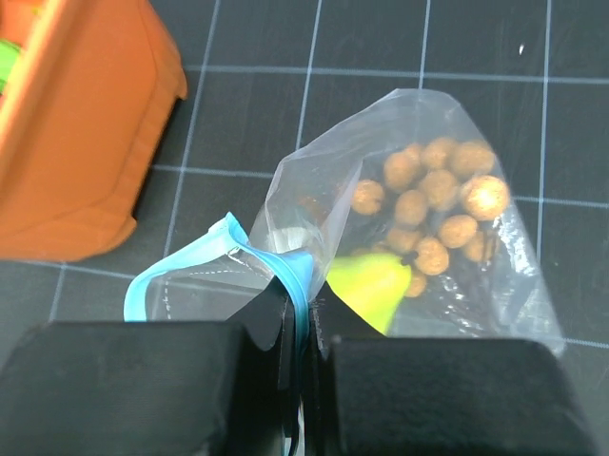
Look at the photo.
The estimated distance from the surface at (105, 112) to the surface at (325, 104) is 184 mm.
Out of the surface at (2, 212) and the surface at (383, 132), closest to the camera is the surface at (2, 212).
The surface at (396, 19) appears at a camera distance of 350 mm.
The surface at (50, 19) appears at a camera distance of 198 mm.
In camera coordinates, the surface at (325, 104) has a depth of 345 mm.
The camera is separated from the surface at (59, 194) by 246 mm.
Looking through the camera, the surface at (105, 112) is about 262 mm away.
